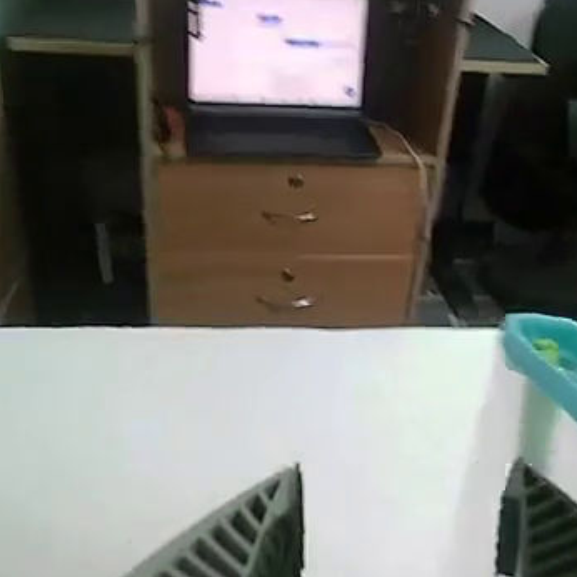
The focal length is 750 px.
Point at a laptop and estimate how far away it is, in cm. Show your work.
Position in the image: (280, 47)
Endpoints: (188, 70), (361, 73)
Size in pixels = sqrt((361 - 188)^2 + (73 - 70)^2) = 173 px
Real size: about 32.6 cm
Distance = focal length * real size / size in pixels = 750 * 32.6 / 173 = 141.3 cm
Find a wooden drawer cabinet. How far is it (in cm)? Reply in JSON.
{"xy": [287, 237], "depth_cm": 137.2}
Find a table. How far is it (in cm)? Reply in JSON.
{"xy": [64, 414], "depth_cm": 49.4}
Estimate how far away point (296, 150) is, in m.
1.308
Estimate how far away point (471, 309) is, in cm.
203.5
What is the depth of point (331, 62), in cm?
143.0
